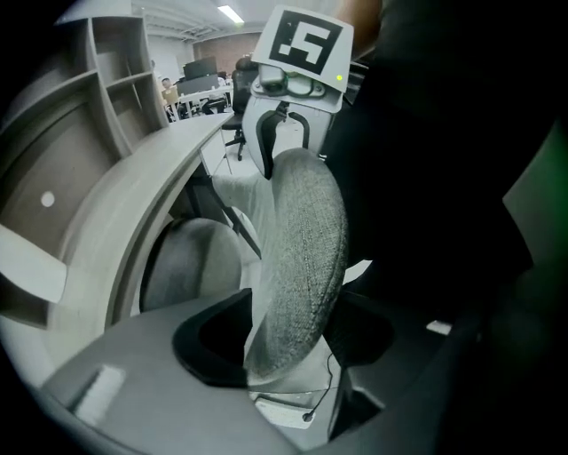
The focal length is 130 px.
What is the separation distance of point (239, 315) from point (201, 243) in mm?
449

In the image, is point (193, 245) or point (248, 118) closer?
point (248, 118)

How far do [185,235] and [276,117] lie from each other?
485mm

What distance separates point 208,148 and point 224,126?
3.822 feet

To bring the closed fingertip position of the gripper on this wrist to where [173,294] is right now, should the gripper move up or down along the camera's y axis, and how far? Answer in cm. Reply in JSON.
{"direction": "down", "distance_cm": 16.0}

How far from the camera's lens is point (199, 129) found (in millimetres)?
379

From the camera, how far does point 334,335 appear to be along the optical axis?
2.72 inches

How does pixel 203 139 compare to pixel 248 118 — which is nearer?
pixel 248 118

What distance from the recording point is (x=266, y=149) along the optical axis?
165 millimetres

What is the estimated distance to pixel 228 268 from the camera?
423mm

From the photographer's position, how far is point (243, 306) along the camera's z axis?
7.4cm

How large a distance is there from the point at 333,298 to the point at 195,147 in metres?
0.435

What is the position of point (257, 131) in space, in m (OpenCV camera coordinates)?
(-0.033, -0.120, 0.145)

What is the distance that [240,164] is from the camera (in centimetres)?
149.6

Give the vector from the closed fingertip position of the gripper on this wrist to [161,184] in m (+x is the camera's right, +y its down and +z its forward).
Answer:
(-0.249, -0.137, 0.093)

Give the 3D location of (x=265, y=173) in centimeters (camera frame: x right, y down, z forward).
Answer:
(-2.6, -7.5, 18.2)

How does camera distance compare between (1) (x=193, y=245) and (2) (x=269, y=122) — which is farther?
(1) (x=193, y=245)

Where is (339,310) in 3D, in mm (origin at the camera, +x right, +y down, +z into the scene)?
(34, 51, 70)

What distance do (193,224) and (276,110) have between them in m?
0.489

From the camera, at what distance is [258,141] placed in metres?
0.154

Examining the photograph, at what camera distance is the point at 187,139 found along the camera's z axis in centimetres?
32.6

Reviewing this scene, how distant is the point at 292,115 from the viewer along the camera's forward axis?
0.133m

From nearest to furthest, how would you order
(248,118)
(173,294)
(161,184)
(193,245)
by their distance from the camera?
(248,118), (161,184), (173,294), (193,245)

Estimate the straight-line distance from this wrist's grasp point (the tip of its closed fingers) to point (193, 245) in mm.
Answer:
448

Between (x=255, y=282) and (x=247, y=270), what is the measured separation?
0.094m

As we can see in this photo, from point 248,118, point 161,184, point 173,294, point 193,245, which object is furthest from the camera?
point 193,245
